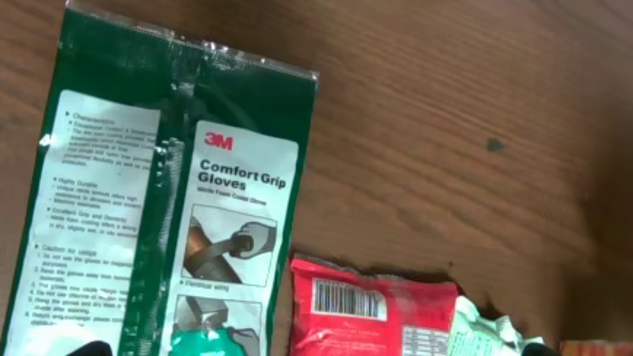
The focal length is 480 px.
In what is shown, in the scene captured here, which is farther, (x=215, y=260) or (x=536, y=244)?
(x=536, y=244)

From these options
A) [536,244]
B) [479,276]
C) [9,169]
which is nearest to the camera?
[9,169]

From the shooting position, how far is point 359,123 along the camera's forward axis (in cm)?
31.4

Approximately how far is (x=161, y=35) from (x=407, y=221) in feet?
0.622

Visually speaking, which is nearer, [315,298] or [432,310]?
[315,298]

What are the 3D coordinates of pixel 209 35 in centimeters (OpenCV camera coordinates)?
(-6.3, -8.4, 28.3)

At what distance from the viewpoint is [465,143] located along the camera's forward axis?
13.60 inches

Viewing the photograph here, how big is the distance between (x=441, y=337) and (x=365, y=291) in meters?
0.055

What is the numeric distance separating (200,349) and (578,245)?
0.303 m

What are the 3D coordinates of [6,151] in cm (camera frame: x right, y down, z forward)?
(-15.6, -1.3, 23.5)

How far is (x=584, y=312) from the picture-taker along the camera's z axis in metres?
0.370

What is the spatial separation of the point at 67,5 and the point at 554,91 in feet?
1.152

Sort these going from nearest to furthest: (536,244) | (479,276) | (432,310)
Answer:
1. (432,310)
2. (479,276)
3. (536,244)

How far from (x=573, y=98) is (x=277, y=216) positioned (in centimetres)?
27.9

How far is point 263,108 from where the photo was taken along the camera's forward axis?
0.908ft

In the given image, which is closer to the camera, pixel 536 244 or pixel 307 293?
pixel 307 293

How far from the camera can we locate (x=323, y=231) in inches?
11.60

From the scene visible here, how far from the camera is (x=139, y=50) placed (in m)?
0.253

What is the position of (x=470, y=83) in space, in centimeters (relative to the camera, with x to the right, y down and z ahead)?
(11.3, -6.9, 35.4)

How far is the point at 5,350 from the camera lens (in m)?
0.217

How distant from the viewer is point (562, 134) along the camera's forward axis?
15.13 inches

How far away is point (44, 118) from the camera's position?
0.238 metres

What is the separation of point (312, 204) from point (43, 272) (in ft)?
0.494
